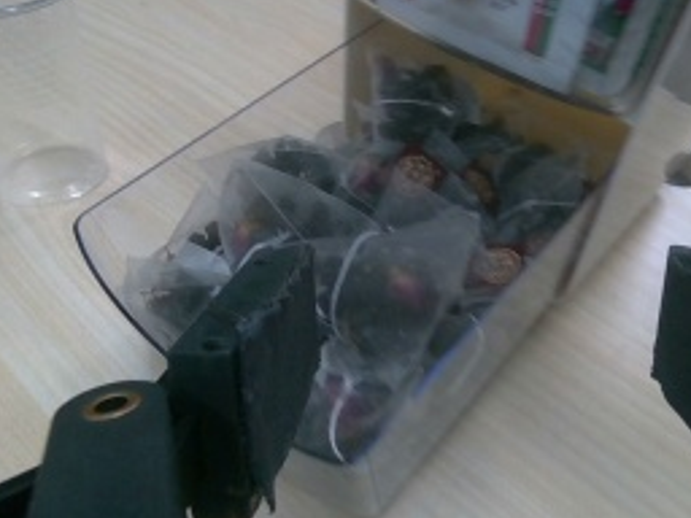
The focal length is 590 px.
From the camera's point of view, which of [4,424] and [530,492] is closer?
[530,492]

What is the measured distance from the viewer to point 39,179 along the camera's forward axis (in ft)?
0.93

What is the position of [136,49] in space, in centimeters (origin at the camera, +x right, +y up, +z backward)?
(-13.3, 13.6, -39.9)

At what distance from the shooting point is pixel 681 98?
19.8 cm

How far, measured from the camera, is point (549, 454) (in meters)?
0.20

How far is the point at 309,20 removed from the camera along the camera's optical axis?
1.444 ft

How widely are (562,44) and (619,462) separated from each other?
0.481ft

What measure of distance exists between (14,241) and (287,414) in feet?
0.77

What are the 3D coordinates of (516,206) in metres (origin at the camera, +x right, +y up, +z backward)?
(0.065, 0.020, -0.214)

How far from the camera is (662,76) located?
16.1 cm

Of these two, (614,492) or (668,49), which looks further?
(614,492)

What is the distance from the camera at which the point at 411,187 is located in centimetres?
21.1

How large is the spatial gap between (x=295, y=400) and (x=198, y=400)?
0.02m

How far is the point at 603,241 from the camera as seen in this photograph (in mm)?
239

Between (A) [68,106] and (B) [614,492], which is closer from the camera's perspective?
(B) [614,492]

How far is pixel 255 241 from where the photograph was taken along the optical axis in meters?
0.20

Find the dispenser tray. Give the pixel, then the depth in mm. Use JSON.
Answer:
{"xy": [117, 236], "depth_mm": 208}

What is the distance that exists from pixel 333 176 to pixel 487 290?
6.9cm

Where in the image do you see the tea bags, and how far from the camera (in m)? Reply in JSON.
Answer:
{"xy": [403, 254], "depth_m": 0.177}
